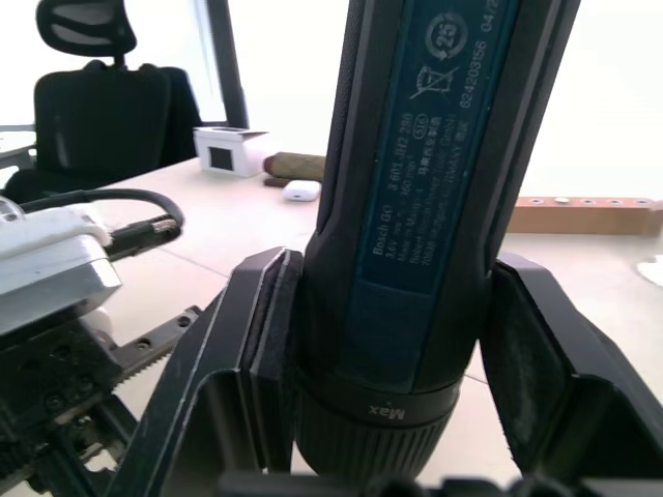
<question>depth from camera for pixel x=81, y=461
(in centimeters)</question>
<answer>13.1 centimeters</answer>
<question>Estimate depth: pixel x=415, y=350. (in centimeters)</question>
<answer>7.4 centimeters</answer>
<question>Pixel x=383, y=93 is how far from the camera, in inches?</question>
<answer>2.4 inches</answer>
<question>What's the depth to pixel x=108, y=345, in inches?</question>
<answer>5.9 inches</answer>
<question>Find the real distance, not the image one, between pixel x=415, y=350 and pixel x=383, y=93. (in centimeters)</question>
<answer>4.5 centimeters</answer>
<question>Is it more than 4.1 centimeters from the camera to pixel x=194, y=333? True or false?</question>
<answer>true</answer>
